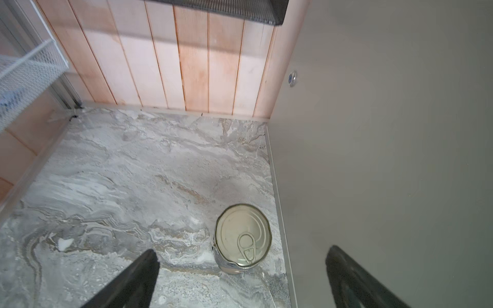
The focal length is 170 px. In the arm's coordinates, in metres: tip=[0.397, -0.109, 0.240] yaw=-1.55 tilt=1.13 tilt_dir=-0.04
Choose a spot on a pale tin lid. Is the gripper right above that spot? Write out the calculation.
Pale tin lid: pixel (244, 235)
Where the gripper would land: (220, 287)
Offset right in the picture ≈ 0.022 m
Offset up in the picture ≈ 0.045 m
Picture right, in the arm's axes = (cos(yaw), sin(yaw)) = (cos(-1.55), sin(-1.55)) = (0.021, -1.000)
Picture up, in the arm's axes = (-sin(yaw), cos(yaw)) = (1.000, 0.021)
Move = offset right × picture right + offset up × picture up = 0.022 × (0.021, -1.000) + 0.045 × (1.000, 0.021) = (0.045, -0.021) m
Goal = tip + move = (0.397, -0.109) + (0.045, -0.021) = (0.442, -0.130) m
Distance to move = √(0.045² + (-0.021)²) = 0.050 m
Lined up (within 0.02 m)? 0.050 ≥ 0.02, so no
